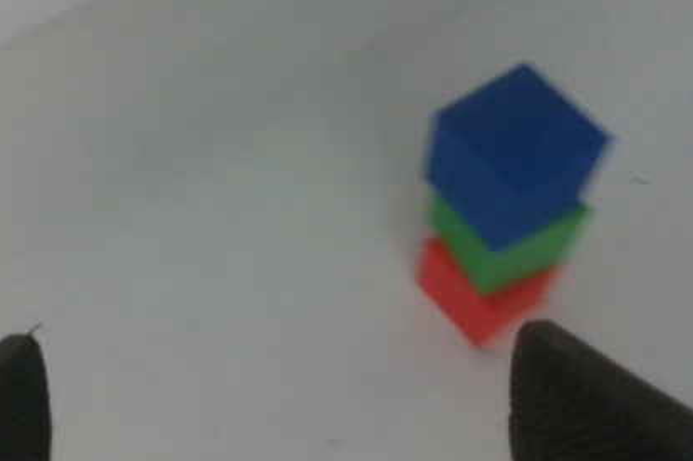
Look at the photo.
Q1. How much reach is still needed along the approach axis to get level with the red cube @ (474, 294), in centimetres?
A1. approx. 24.4 cm

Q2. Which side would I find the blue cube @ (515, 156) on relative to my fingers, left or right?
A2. right

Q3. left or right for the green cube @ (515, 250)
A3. right

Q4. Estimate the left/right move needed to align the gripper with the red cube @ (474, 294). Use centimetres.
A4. right 10.9 cm

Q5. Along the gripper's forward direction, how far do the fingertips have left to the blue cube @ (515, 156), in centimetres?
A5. approx. 19.8 cm

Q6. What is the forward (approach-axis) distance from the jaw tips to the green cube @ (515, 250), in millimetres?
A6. approx. 216 mm

